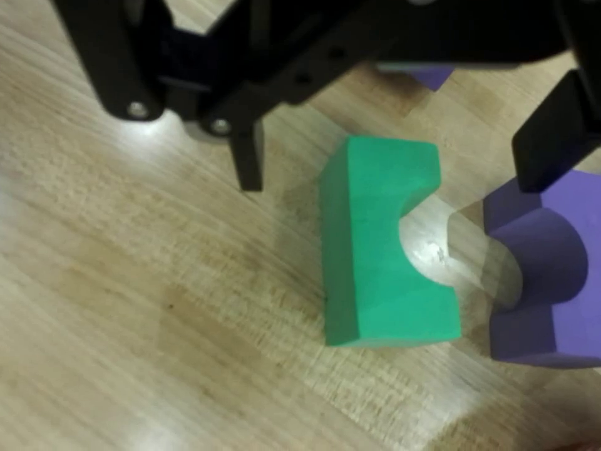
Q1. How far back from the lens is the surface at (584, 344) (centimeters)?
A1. 16.5 cm

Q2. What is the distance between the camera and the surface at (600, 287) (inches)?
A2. 6.8 in

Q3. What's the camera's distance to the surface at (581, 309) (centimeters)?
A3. 16.9 cm

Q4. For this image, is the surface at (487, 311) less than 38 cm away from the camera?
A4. Yes

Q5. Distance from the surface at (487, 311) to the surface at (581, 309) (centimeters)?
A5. 3.9 cm

